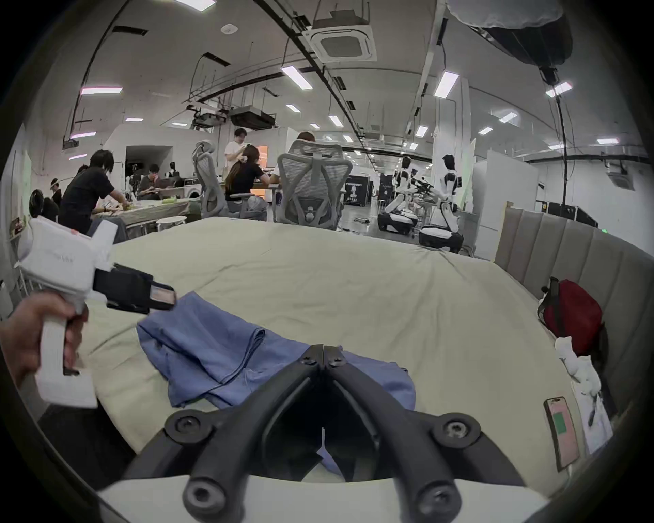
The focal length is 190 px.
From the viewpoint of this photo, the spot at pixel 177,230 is 93cm away.
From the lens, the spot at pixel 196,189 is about 234cm away.
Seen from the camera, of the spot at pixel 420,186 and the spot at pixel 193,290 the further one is the spot at pixel 420,186.
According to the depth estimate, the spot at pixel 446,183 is 233cm from the camera.
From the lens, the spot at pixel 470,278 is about 63cm away.
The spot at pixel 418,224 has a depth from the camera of 370cm.
